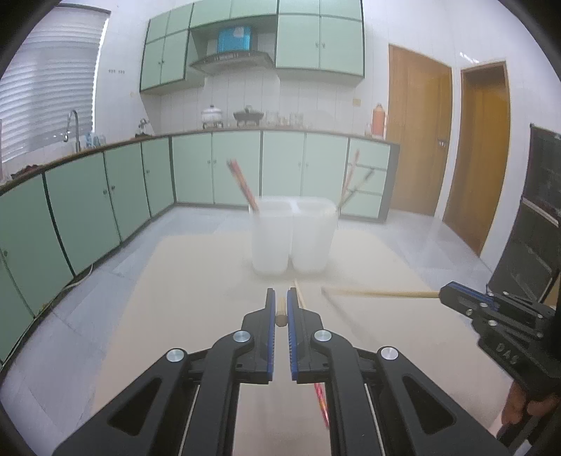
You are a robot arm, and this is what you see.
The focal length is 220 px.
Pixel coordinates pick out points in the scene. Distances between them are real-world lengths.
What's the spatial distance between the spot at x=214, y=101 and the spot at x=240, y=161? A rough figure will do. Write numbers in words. Ninety-eight centimetres.
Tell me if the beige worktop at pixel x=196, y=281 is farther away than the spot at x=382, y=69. Nope.
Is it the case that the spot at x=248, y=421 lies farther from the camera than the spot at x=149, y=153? Nope.
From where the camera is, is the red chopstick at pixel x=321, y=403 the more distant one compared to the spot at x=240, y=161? Nope.
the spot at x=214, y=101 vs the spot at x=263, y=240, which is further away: The spot at x=214, y=101.
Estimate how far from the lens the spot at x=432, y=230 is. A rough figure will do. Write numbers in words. One hundred eighty-six centimetres.
